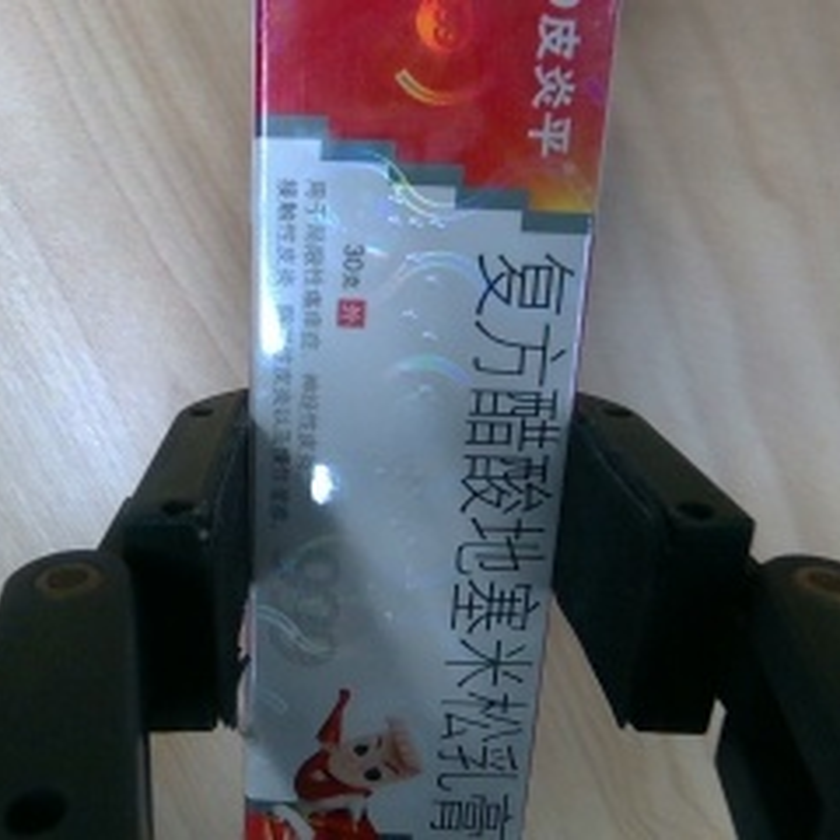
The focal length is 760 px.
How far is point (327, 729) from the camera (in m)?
0.090
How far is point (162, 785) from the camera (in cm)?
17.6
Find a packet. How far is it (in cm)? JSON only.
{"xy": [432, 99], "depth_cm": 7.2}
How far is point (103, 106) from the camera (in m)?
0.145
